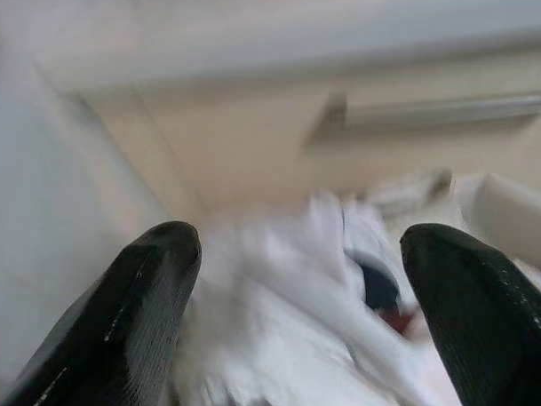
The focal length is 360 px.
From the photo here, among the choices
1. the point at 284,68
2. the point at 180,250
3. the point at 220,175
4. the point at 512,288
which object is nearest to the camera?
the point at 512,288

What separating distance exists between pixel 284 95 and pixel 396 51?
0.097 metres

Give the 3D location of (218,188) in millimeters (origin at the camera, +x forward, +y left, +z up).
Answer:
(446, 65, 17)

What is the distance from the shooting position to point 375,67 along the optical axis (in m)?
0.275

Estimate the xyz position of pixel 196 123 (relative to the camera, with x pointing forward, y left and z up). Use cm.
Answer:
(35.8, 7.3, 7.8)

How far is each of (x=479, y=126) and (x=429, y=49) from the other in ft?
0.327

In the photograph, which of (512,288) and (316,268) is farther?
(316,268)

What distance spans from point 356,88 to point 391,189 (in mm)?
97

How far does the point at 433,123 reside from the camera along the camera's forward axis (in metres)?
0.316

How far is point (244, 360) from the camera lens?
256 mm

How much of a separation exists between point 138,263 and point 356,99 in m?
0.274

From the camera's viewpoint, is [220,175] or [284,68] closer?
[284,68]

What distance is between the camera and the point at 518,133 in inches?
12.38

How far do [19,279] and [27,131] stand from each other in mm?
122

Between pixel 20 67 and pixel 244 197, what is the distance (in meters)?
0.257

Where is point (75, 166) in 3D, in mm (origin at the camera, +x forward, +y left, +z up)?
(347, 188, 35)

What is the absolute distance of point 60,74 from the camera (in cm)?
33.6

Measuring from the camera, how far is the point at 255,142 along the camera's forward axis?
1.212 feet

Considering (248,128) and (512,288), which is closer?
(512,288)

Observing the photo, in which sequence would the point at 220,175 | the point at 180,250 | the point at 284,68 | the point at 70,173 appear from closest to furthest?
the point at 180,250 < the point at 284,68 < the point at 70,173 < the point at 220,175

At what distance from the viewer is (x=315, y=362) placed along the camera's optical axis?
0.255 metres

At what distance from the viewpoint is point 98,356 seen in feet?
0.182

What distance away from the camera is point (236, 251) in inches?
12.80
